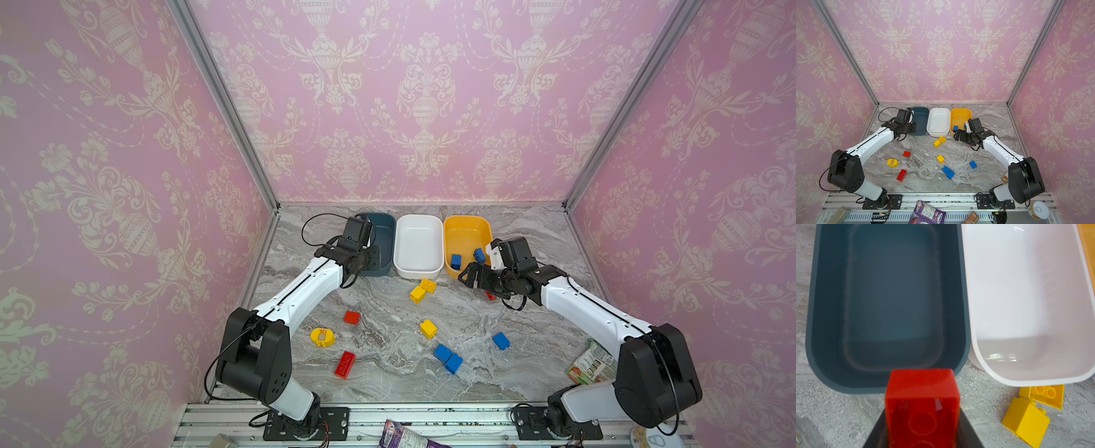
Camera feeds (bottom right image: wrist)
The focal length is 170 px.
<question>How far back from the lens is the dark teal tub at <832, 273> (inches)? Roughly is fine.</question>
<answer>7</answer>
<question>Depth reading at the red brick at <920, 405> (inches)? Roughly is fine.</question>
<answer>3</answer>
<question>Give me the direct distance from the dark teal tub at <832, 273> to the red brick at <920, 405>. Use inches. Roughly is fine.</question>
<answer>8</answer>
